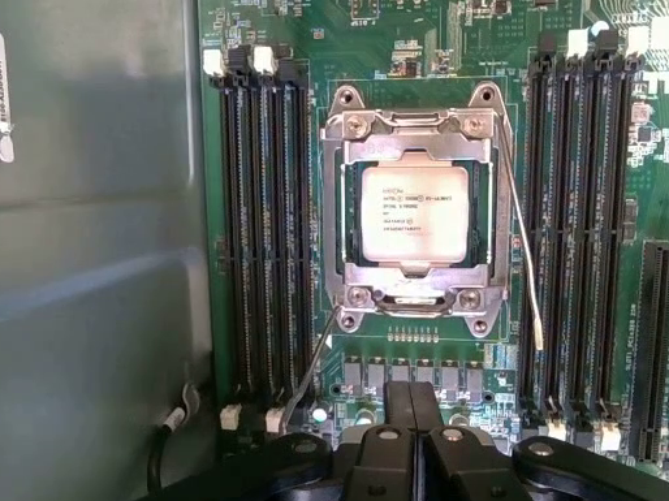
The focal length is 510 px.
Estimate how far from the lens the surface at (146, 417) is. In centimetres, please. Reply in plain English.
The range from the camera to the surface at (146, 417) is 19.9 cm.
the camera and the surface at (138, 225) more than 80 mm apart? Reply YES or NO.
YES
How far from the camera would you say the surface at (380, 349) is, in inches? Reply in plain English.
The camera sees the surface at (380, 349) at a depth of 8.7 in.
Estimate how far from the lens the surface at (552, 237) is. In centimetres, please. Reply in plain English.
The camera sees the surface at (552, 237) at a depth of 19.6 cm.
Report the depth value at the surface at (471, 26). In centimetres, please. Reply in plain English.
The range from the camera to the surface at (471, 26) is 19.5 cm.
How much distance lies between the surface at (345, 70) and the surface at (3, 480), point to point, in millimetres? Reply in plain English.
distance from the surface at (345, 70) to the surface at (3, 480) is roughly 174 mm
